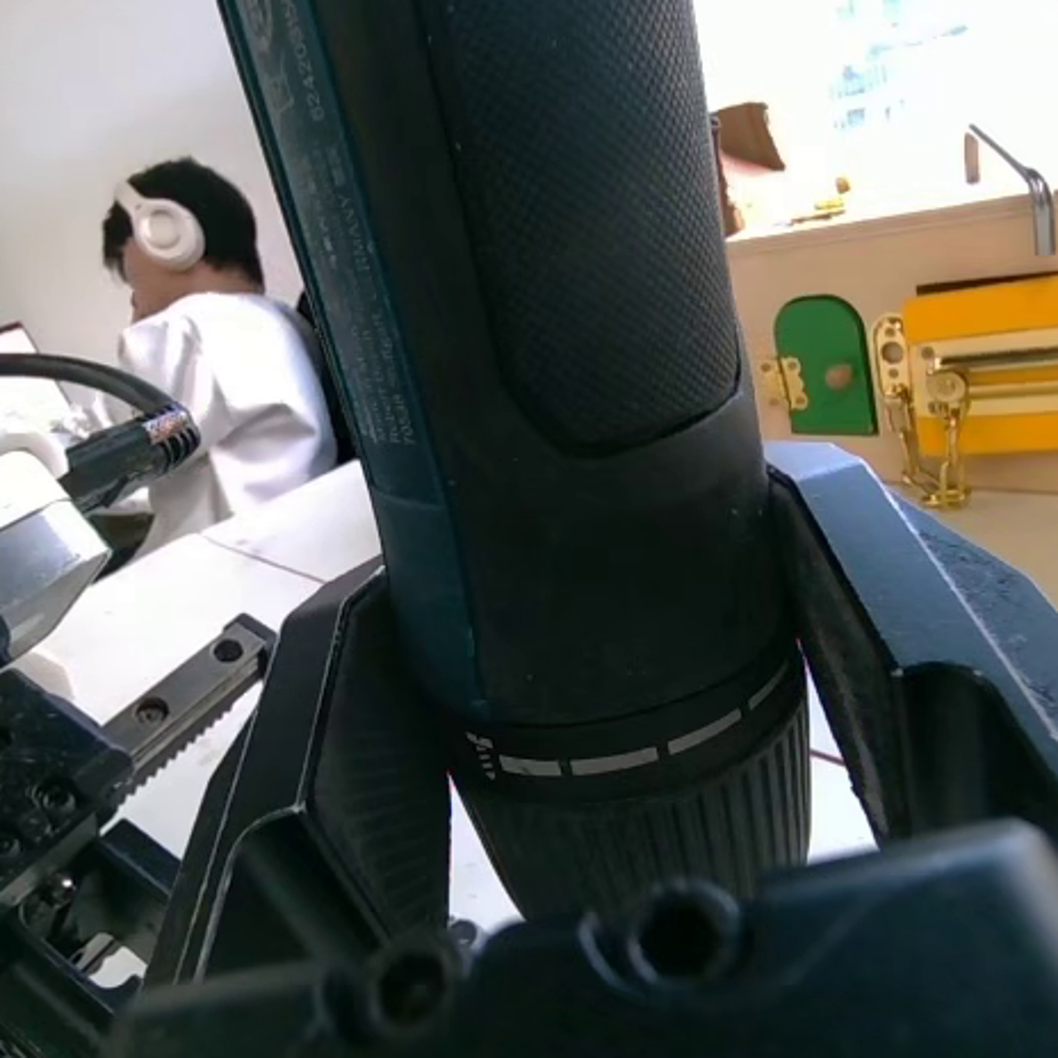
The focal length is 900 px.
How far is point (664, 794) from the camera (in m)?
0.08
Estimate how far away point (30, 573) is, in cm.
11.6
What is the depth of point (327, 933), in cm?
6.4
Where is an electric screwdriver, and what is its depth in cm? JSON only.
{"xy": [486, 135], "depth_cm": 5.9}
